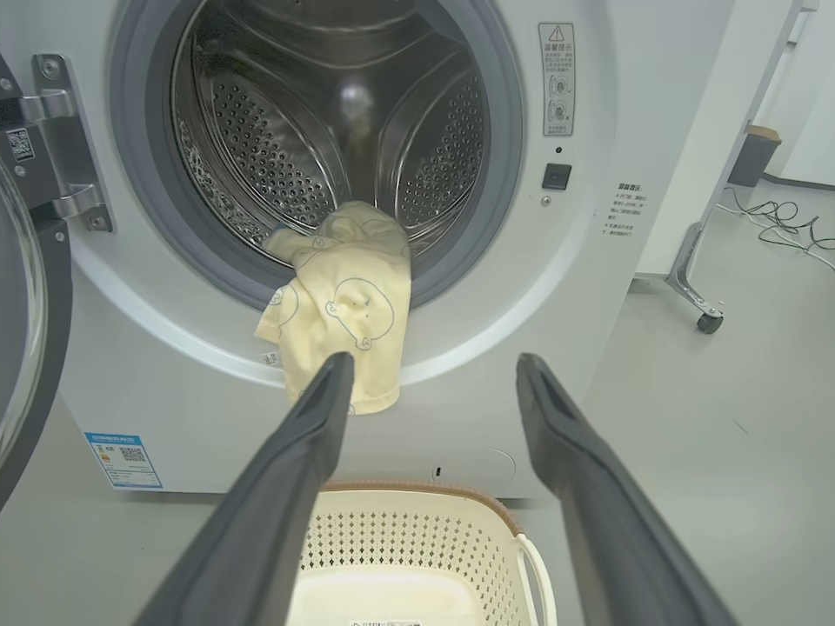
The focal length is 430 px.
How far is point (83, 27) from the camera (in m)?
0.286
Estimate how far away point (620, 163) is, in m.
0.356
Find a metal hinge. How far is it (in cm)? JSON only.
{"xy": [48, 109], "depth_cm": 30.0}
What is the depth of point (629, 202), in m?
0.376
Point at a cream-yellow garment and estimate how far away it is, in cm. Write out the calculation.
Position in the image: (338, 311)
Endpoints: (271, 299), (407, 311)
Size in pixels = sqrt((407 - 271)**2 + (311 - 299)**2) = 137 px
True size ~ 13.6 cm
Depth = focal length * true size / size in pixels = 430 * 13.6 / 137 = 42.7 cm
